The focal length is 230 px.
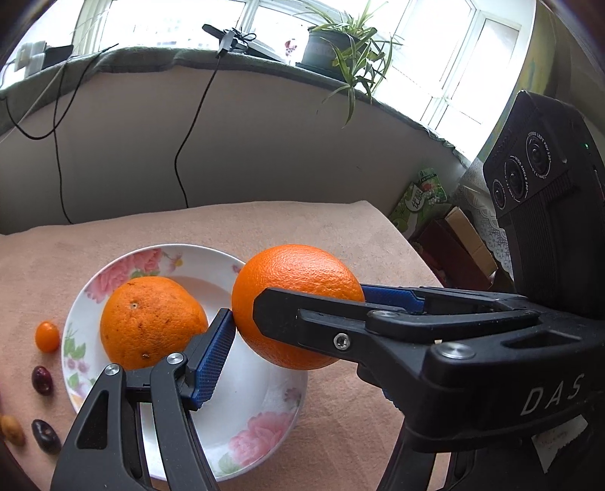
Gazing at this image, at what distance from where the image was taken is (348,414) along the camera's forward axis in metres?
0.15

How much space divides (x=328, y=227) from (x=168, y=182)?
0.902ft

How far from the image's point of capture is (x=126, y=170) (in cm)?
28.0

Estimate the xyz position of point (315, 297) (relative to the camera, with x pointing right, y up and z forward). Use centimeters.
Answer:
(0.5, -1.5, 7.2)

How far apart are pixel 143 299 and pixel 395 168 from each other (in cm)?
67.0

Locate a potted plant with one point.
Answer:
[333,45]

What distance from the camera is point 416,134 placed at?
1.740 feet

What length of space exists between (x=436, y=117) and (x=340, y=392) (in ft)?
6.88

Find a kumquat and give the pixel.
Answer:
(47, 336)

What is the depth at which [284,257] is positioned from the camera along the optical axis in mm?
103

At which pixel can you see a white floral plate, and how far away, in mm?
(265, 412), 120 mm

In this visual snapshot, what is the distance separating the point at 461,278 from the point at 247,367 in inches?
29.00

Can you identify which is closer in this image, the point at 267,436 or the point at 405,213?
the point at 267,436

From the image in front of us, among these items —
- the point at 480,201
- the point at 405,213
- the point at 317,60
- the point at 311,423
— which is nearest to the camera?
the point at 311,423

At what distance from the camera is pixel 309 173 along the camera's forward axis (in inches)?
18.99

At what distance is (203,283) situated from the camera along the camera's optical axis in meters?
0.18

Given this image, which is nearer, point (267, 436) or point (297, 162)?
point (267, 436)

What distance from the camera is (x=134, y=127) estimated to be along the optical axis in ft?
0.80

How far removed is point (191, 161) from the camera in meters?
0.33

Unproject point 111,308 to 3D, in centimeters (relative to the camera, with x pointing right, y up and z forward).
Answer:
(-10.5, -3.2, 9.7)
